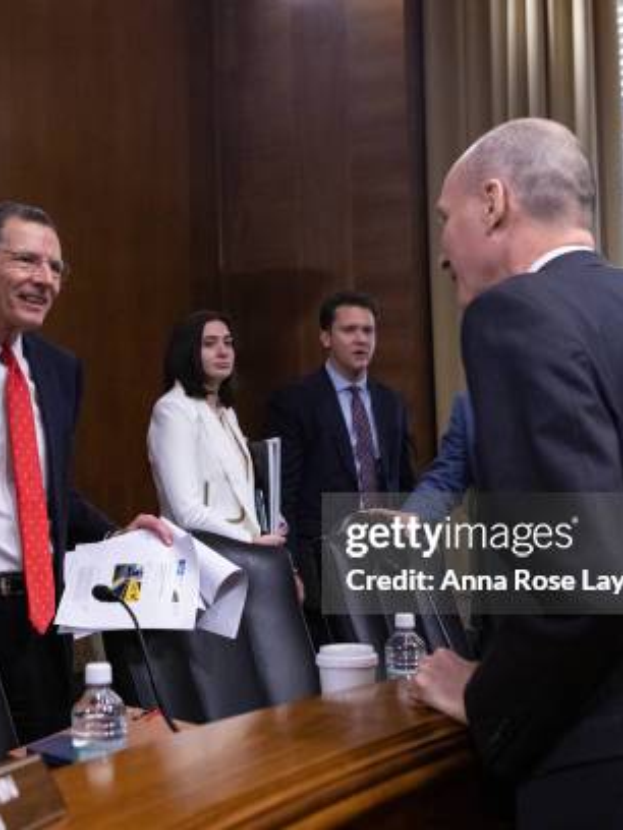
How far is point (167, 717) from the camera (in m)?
1.87
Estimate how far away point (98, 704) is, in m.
1.62
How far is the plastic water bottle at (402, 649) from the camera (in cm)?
207.6
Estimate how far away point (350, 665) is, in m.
1.78
